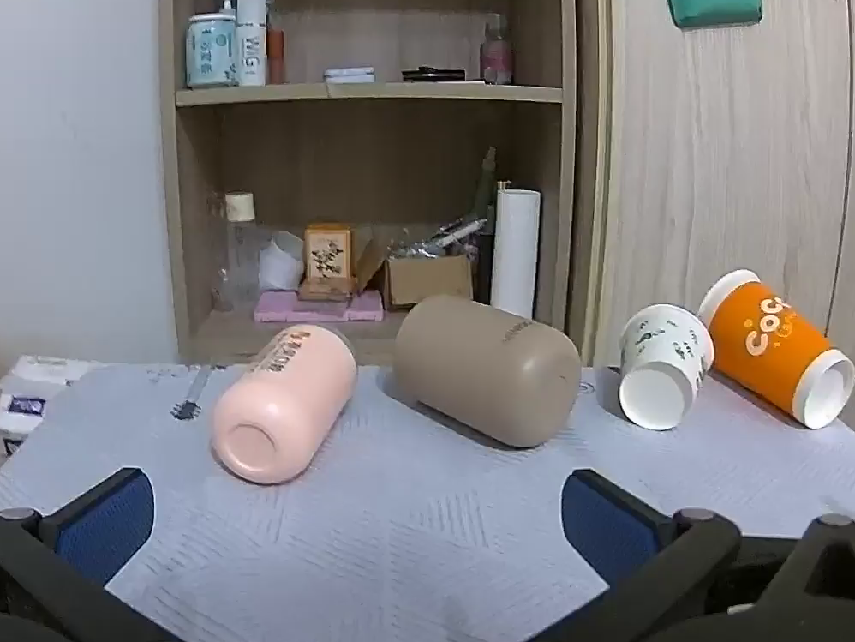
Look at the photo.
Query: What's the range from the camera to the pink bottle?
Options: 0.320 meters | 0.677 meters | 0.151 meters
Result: 0.320 meters
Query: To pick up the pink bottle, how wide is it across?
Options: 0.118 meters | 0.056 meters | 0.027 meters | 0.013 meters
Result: 0.056 meters
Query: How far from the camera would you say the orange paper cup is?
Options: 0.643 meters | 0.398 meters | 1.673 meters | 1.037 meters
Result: 0.398 meters
